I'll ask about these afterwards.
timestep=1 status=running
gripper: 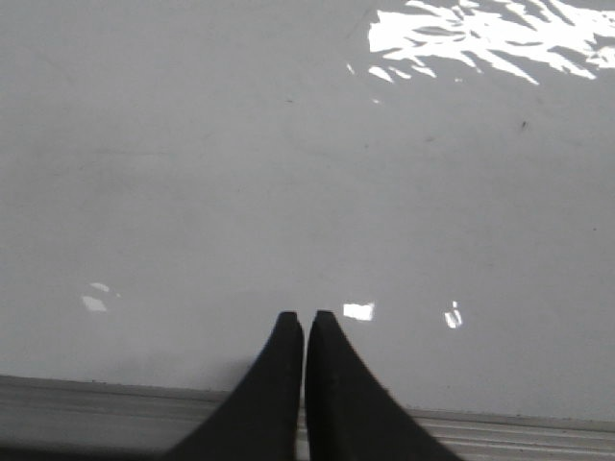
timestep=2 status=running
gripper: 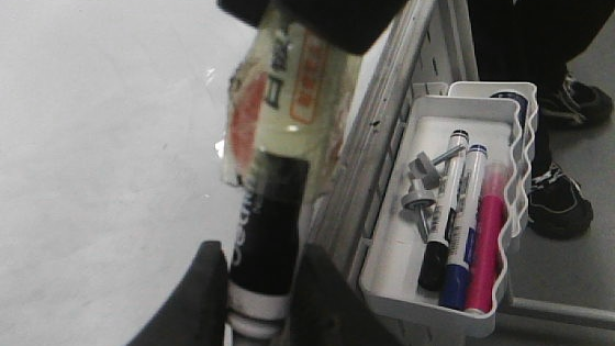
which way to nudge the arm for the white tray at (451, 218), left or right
right
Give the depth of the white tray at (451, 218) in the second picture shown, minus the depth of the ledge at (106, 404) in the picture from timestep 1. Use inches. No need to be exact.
10 inches
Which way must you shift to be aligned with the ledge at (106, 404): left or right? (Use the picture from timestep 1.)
left
